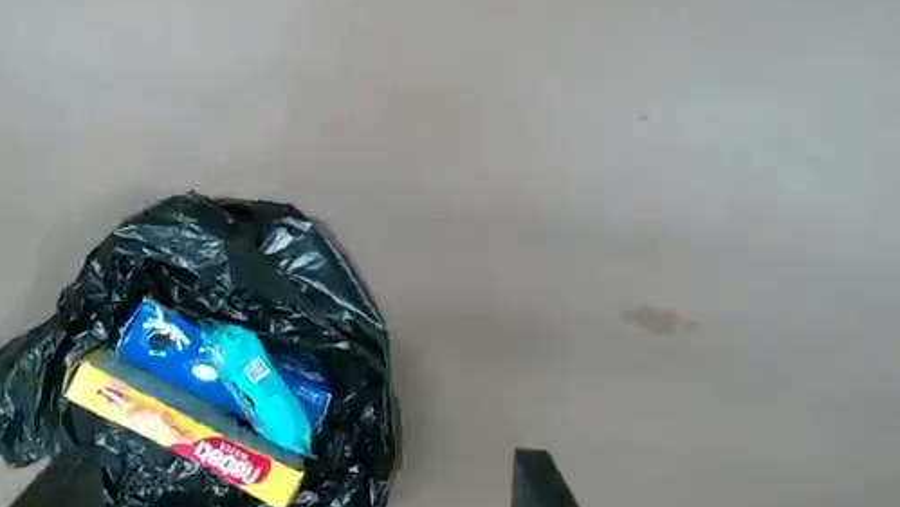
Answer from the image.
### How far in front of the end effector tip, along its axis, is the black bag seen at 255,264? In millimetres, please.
384 millimetres

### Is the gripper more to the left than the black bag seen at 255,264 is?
no

